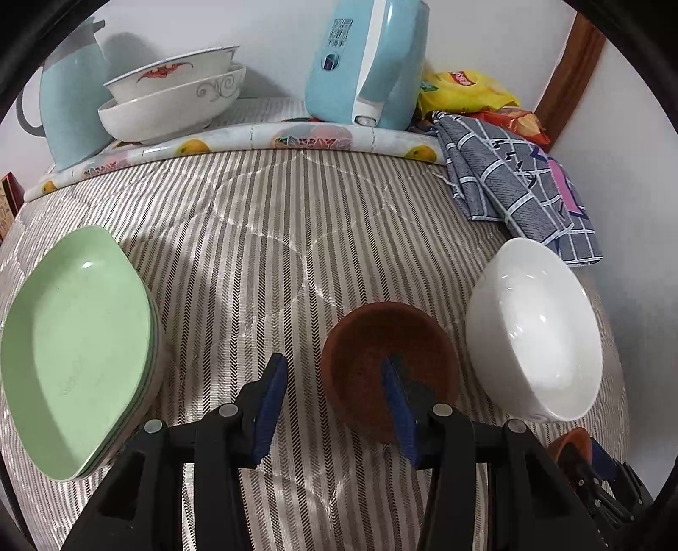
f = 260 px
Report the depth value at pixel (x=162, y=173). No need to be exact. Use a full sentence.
Pixel (x=162, y=173) is at a depth of 0.20m.
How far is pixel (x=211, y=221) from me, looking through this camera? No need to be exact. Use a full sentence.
In this image, the depth of pixel (x=211, y=221) is roughly 0.18m.
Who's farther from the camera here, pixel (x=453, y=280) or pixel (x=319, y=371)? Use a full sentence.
From the camera's viewpoint, the farther of pixel (x=453, y=280) and pixel (x=319, y=371) is pixel (x=453, y=280).
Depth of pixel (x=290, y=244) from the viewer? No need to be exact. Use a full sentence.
The estimated depth of pixel (x=290, y=244) from the camera is 0.18m.
